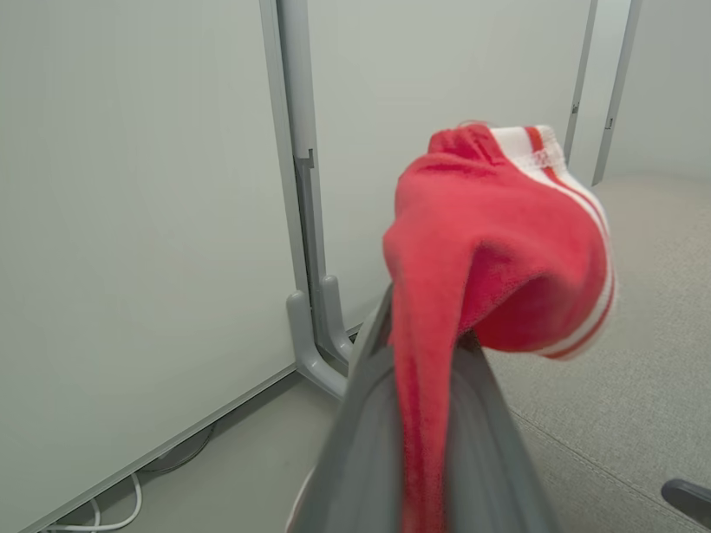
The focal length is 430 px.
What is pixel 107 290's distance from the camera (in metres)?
0.622

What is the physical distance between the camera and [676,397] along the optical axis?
0.379 meters

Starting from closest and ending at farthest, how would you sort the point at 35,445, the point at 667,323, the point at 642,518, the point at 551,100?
the point at 642,518 → the point at 667,323 → the point at 35,445 → the point at 551,100

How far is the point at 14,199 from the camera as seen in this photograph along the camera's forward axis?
1.714 feet

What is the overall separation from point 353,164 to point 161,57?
1.167ft

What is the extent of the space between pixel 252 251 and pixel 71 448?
0.374 m

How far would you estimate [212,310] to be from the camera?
739mm

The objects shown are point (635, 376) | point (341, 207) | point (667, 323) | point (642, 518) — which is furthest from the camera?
point (341, 207)

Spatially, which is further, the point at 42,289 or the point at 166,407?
the point at 166,407

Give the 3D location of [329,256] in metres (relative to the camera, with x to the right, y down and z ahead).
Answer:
(-0.048, -0.021, 0.866)

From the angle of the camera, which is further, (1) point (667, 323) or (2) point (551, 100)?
(2) point (551, 100)

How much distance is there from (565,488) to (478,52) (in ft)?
2.956

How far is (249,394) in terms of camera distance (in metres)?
0.854

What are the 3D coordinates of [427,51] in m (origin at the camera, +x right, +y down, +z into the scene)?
(0.144, -0.435, 0.832)

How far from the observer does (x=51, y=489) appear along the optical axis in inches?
26.06

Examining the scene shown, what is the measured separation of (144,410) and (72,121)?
0.432m

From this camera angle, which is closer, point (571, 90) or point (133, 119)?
point (133, 119)

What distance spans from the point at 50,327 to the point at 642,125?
1.483m

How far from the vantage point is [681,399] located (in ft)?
1.236

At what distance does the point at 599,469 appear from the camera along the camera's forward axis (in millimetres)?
356

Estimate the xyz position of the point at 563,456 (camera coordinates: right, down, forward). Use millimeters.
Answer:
(198, 184, 379)

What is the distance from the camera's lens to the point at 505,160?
3.95 inches

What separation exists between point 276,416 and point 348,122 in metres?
0.591
